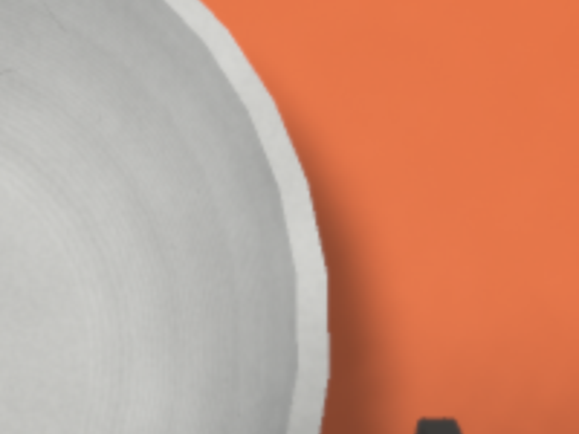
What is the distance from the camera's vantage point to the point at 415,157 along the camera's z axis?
157mm

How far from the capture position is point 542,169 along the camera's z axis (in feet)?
0.516

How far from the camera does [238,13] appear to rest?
0.163m

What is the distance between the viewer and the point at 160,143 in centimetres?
13.6

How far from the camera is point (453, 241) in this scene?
0.501 ft

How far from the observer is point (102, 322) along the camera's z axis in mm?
140

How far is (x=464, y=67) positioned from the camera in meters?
0.162

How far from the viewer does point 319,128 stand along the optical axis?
15.7cm
